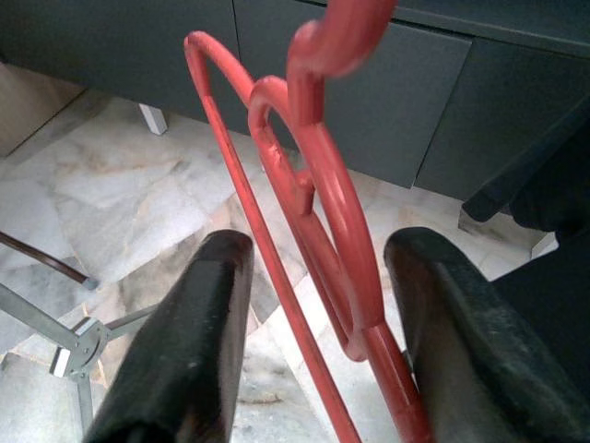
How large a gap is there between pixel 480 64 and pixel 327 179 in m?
0.533

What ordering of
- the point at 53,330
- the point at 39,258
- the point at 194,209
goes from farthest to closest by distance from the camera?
the point at 194,209, the point at 39,258, the point at 53,330

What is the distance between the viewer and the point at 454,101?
563 mm

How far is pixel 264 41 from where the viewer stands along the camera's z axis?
0.617 m

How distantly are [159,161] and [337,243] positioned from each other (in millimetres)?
1081

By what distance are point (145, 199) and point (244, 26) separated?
0.561m

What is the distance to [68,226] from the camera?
0.945 m

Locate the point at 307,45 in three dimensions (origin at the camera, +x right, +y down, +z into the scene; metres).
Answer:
(0.002, -0.032, 0.068)

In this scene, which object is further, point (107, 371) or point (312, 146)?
point (107, 371)

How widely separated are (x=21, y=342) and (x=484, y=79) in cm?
99.5

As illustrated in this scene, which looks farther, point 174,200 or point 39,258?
point 174,200

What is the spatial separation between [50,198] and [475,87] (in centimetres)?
103.6

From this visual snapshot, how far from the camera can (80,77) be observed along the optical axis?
90.6 cm

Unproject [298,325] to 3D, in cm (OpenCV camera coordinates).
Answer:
(0.0, 3.9, 13.8)

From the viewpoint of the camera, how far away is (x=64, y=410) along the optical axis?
0.708 m

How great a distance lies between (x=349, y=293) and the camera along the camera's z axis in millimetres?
77

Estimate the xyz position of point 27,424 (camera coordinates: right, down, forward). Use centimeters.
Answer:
(-50.6, 37.9, 69.6)

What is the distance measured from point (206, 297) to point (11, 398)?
2.988 feet

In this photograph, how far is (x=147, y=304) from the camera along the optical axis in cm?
83.2

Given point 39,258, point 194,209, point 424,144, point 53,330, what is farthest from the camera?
point 194,209

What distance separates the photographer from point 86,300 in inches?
32.94

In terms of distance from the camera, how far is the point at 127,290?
2.787 ft

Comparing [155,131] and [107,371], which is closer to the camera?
[107,371]
